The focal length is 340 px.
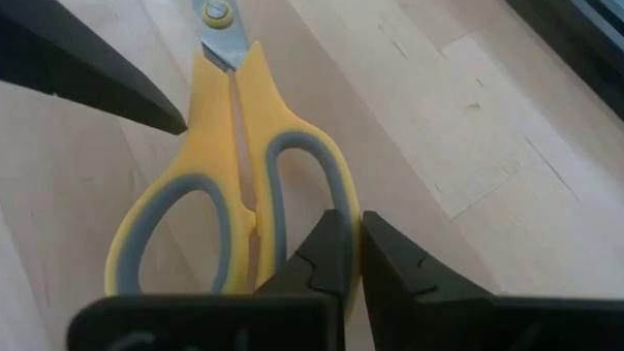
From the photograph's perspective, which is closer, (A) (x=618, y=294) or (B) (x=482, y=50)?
(A) (x=618, y=294)

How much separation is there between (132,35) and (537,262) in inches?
7.68

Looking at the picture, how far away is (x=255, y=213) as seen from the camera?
0.337 ft

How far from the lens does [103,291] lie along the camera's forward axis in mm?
116

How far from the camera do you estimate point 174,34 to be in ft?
0.505

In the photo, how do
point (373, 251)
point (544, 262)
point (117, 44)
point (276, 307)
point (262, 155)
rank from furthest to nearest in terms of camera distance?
point (117, 44)
point (544, 262)
point (262, 155)
point (373, 251)
point (276, 307)

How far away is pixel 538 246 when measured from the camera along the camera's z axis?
128 millimetres

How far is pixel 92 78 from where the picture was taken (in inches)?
3.11

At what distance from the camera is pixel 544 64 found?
6.29 inches

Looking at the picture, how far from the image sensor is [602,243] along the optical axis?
0.130 metres

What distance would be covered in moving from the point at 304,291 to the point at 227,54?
89mm

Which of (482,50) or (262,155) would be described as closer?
(262,155)

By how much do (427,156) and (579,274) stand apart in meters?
0.072

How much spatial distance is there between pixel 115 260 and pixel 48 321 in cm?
4.7

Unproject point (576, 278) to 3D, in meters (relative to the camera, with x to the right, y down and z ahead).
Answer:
(0.101, 0.039, 0.124)

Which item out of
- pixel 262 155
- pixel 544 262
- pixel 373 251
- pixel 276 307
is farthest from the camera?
pixel 544 262

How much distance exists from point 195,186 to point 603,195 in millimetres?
161

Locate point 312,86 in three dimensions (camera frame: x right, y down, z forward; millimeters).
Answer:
(0, -39, 148)

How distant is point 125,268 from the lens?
91 millimetres

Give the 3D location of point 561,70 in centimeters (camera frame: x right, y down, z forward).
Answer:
(12.1, -5.1, 15.9)

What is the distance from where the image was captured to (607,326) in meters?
0.034

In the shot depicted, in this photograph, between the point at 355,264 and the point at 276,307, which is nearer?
the point at 276,307
